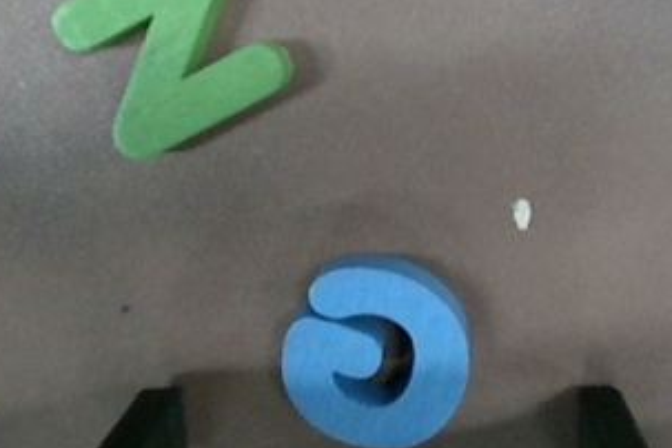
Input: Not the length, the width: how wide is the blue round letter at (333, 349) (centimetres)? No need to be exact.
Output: 3 centimetres
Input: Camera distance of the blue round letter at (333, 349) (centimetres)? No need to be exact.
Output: 14 centimetres
